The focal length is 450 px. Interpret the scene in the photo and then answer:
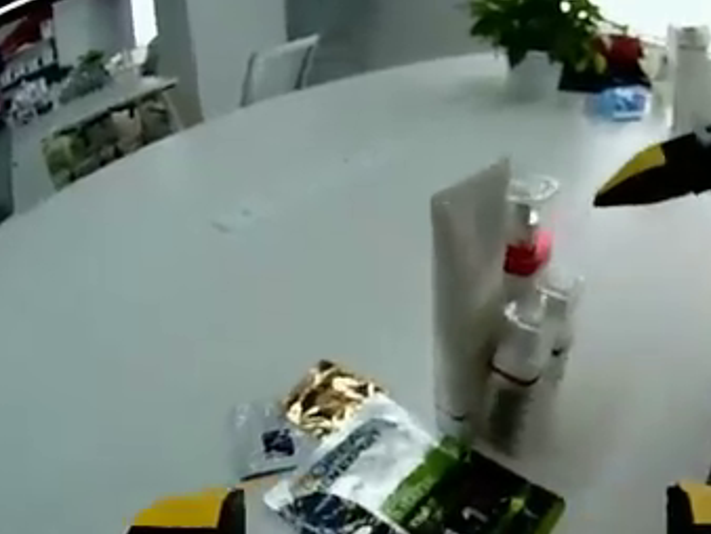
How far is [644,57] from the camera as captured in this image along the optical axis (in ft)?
4.073

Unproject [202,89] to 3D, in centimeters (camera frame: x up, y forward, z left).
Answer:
(104.3, 238.2, 93.3)

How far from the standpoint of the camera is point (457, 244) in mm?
184

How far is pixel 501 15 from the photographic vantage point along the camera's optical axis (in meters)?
0.939

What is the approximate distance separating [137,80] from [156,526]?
303.4 centimetres

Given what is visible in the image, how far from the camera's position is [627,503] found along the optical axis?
0.211 m

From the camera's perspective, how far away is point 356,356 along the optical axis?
35.5 centimetres

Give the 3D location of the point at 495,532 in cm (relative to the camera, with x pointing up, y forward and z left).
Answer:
(-15.5, 21.6, -7.6)

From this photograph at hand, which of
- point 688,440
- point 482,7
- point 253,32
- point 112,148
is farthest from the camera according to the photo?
point 112,148

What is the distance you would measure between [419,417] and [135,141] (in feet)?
12.583

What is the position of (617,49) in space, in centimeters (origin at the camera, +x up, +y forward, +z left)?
(74.7, 115.4, -81.8)

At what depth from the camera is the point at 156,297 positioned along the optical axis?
1.506 ft

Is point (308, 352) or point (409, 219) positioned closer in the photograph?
point (308, 352)

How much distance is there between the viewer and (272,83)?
125.5 centimetres

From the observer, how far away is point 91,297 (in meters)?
0.478

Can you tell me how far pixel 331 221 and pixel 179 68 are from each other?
2.440 metres

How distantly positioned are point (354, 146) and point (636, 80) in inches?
44.18

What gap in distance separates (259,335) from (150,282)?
18.9cm

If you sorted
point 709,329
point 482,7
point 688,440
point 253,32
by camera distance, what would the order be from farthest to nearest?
point 253,32 > point 482,7 > point 709,329 > point 688,440

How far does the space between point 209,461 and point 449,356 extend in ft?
0.628

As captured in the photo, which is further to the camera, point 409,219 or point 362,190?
point 362,190

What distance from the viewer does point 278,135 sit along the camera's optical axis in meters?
0.869

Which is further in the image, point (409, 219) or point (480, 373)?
point (409, 219)
